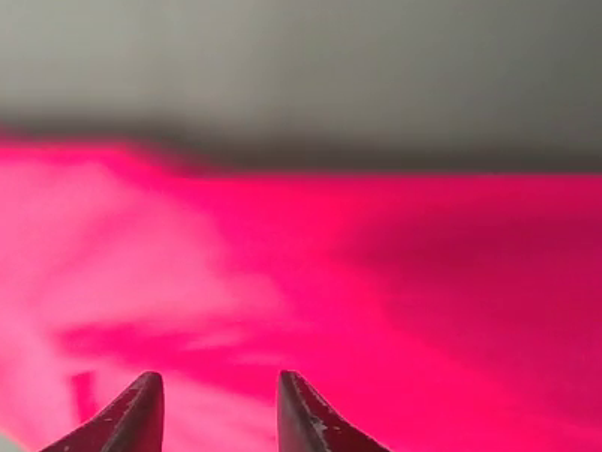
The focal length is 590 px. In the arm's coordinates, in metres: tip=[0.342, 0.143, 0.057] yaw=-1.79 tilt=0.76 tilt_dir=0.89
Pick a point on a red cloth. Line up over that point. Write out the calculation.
Red cloth: pixel (354, 283)
Where the gripper would land: (298, 323)
Offset right in the picture: about 0.016 m
Offset up in the picture: about 0.019 m
Picture right, in the arm's axes = (cos(yaw), sin(yaw)) = (cos(-1.79), sin(-1.79)) = (-0.217, -0.976)
Picture up, in the arm's axes = (-sin(yaw), cos(yaw)) = (0.976, -0.217)
Move = offset right * picture right + offset up * picture up = 0.016 * (-0.217, -0.976) + 0.019 * (0.976, -0.217) = (0.015, -0.020) m
Target = tip + move = (0.342, 0.143) + (0.015, -0.020) = (0.357, 0.123) m
Distance to move = sqrt(0.015^2 + (-0.020)^2) = 0.025 m
Lined up before the move (within 0.02 m)? 0.025 >= 0.02, so no
